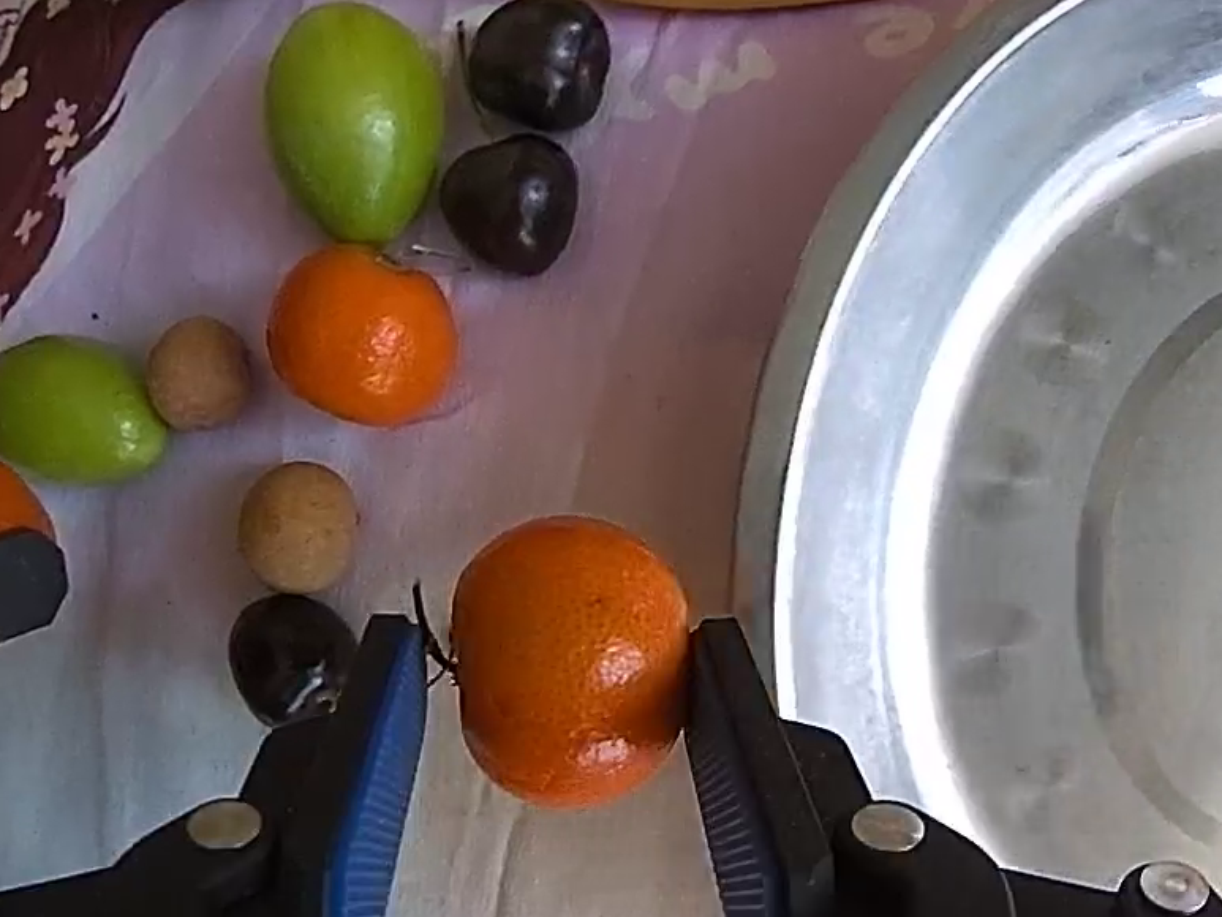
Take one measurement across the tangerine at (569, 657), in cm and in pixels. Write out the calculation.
Real size ≈ 3.7 cm
Edges: (569, 517), (569, 807)
Size in pixels = 807 − 517 = 290 px
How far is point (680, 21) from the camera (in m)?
0.201
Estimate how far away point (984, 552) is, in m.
0.161
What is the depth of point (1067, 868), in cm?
14.5
